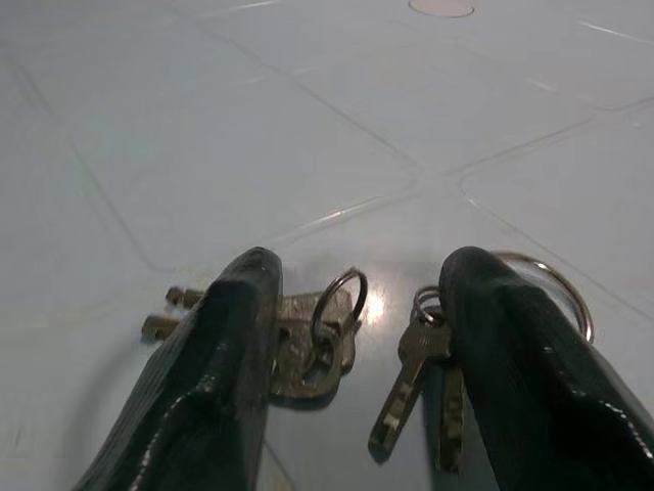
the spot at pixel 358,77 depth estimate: 222 millimetres
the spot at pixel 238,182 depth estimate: 156 millimetres
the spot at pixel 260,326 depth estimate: 78 millimetres
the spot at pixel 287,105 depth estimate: 198 millimetres
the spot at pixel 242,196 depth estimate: 151 millimetres
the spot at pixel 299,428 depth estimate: 95 millimetres
